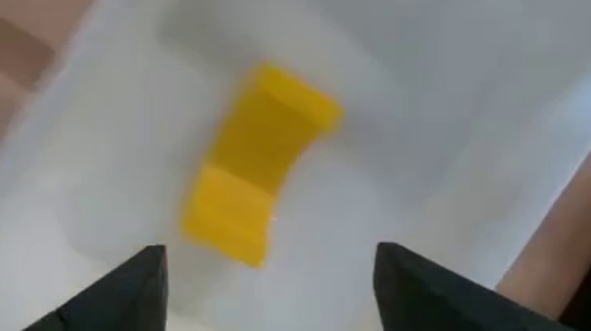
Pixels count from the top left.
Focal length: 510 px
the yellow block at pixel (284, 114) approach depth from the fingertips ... 8.6 centimetres
